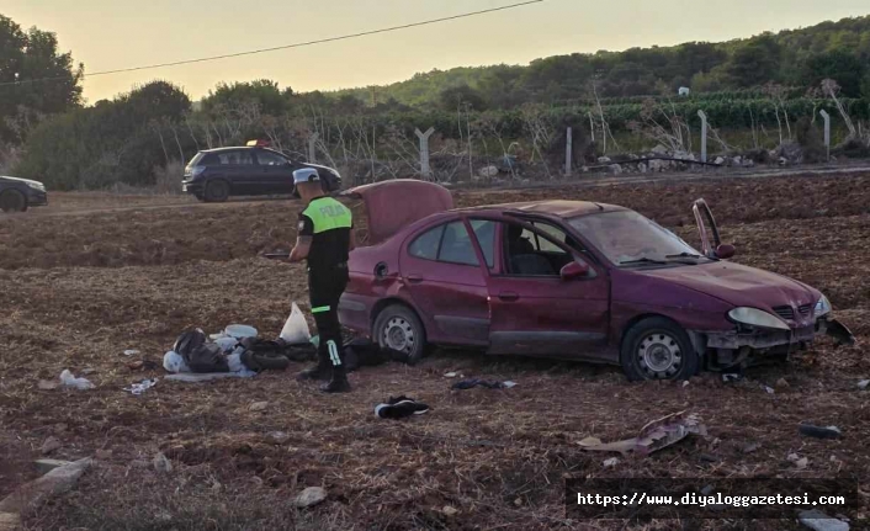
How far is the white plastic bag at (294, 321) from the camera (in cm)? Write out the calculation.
Edges: (294, 301), (294, 344)
True size: about 39.8 cm
Size in pixels = 344 - 301 = 43 px
Focal length: about 1140 px
Depth = focal length * true size / size in pixels = 1140 * 39.8 / 43 = 1055.2 cm
